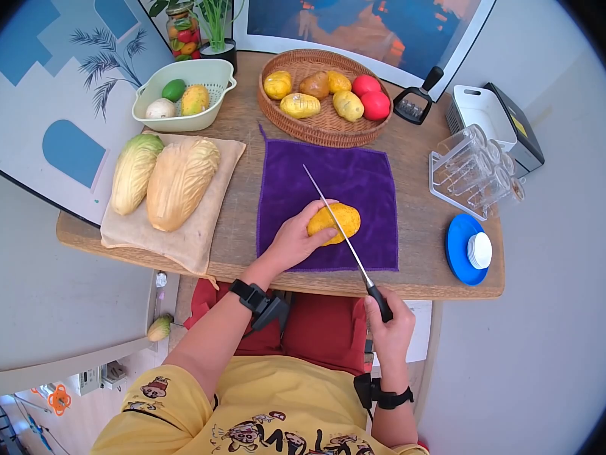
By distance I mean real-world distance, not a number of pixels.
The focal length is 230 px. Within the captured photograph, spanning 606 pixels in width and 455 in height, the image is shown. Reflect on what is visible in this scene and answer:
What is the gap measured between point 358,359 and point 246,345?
23.5cm

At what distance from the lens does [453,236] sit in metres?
0.475

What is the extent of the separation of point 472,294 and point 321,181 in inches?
18.42

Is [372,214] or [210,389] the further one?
[372,214]

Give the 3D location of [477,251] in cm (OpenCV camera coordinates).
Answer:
(41.3, 5.0, 43.6)

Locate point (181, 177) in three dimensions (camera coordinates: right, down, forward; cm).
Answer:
(-19.2, -8.2, 33.0)

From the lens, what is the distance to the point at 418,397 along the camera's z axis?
0.918 m

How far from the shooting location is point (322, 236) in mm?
349

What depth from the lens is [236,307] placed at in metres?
0.312

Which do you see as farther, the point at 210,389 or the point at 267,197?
the point at 267,197

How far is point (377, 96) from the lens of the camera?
469 mm

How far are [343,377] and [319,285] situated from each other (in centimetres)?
19.5

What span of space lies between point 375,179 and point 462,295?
350 millimetres

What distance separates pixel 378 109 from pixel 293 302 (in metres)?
0.501

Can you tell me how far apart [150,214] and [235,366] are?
0.298 metres

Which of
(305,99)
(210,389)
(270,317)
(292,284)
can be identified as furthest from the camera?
(305,99)

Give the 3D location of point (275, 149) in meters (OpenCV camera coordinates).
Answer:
(-0.056, -0.164, 0.470)

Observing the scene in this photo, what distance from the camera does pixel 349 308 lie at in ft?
1.607

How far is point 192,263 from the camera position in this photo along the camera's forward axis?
36.7cm

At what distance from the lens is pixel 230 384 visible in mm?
301

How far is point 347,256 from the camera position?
429 mm

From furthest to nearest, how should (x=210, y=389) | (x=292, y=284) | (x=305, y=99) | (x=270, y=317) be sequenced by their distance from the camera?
(x=305, y=99)
(x=292, y=284)
(x=270, y=317)
(x=210, y=389)

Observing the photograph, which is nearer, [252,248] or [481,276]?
[252,248]
